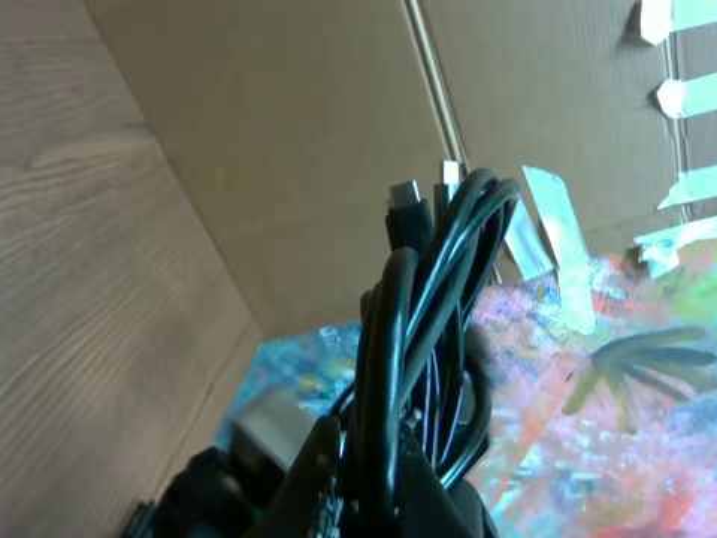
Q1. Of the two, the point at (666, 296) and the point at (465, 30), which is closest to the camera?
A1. The point at (465, 30).

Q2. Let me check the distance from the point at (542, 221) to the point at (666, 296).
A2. Approximately 26.3 centimetres.

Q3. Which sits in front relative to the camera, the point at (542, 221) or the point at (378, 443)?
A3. The point at (378, 443).

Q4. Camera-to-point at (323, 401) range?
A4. Approximately 100.6 centimetres.

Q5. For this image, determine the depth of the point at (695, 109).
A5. Approximately 66.4 centimetres.

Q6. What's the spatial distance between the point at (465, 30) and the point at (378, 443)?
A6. Approximately 69.2 centimetres.

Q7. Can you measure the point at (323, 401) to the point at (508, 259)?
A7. Approximately 47.8 centimetres.

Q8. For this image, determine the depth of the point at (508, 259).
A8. Approximately 80.2 centimetres.

